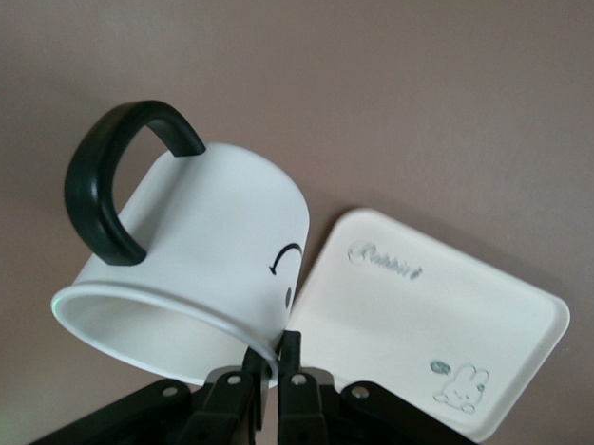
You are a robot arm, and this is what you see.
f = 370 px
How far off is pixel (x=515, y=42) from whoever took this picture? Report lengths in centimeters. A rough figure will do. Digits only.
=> 36
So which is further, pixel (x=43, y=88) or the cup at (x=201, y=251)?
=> pixel (x=43, y=88)
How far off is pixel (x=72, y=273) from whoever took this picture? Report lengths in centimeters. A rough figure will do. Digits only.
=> 41
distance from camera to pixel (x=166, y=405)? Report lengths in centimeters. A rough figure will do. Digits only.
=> 10
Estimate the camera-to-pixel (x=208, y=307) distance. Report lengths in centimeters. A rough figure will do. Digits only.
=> 12
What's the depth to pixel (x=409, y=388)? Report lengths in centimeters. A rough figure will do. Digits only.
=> 45
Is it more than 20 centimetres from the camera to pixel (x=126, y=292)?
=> no
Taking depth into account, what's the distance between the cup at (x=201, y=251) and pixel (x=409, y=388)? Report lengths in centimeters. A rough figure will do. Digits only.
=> 41
